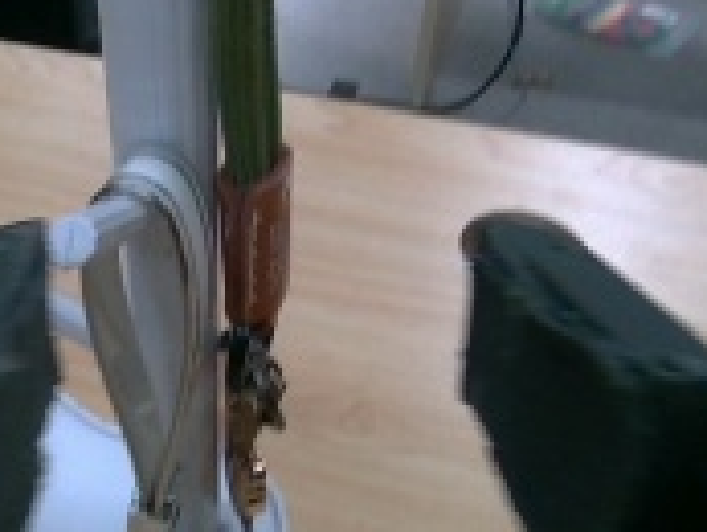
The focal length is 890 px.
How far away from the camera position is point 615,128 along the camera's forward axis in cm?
159.8

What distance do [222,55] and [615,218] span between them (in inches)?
11.15

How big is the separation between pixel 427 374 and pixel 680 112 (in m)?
1.471

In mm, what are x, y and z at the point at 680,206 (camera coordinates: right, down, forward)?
(134, -25, 401)

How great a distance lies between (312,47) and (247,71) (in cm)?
166.9

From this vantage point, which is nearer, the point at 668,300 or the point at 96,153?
the point at 668,300

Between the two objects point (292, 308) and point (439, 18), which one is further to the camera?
point (439, 18)

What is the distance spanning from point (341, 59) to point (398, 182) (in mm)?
1379

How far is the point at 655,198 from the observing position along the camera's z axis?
405mm

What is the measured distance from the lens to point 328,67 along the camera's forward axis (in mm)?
1699

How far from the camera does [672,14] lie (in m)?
1.937

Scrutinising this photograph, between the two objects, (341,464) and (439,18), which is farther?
(439,18)

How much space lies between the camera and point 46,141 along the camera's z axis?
15.74 inches

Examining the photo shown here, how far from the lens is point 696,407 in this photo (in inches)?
2.86

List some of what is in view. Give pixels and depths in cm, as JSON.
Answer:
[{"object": "grey strap", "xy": [145, 345], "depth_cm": 16.4}, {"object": "white post", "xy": [153, 59], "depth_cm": 13.6}]

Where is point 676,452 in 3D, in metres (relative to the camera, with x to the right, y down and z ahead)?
(0.024, 0.014, 0.074)

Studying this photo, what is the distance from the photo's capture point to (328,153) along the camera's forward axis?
1.344ft

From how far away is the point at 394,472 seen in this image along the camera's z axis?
0.287m
